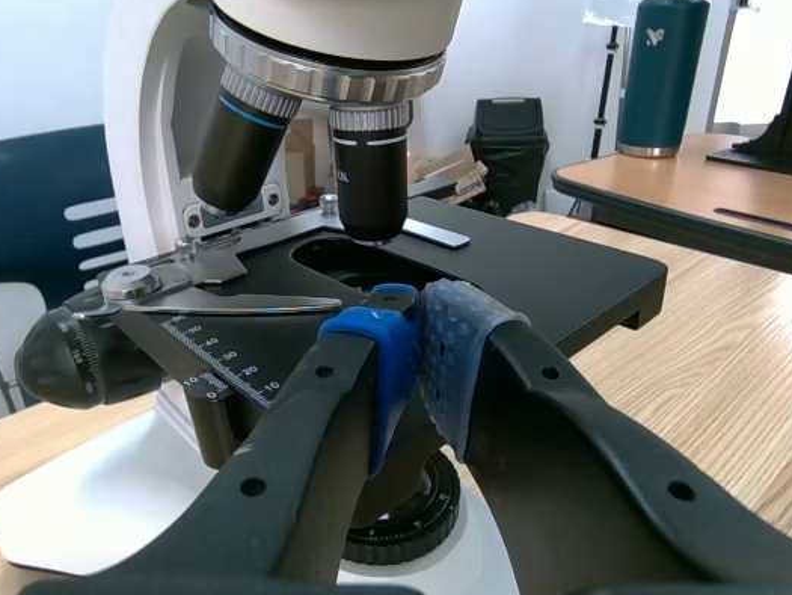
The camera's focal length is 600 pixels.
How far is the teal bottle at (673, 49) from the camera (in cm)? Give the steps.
Physical size ≈ 10.0 cm
Endpoints: (632, 41), (699, 55)
Size in pixels = √((699 − 632)² + (55 − 41)²) = 68 px
Distance = focal length × physical size / size in pixels = 600 × 10.0 / 68 = 88.2 cm
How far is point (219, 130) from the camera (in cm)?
16.9
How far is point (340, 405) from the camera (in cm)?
8.7
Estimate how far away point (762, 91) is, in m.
3.14
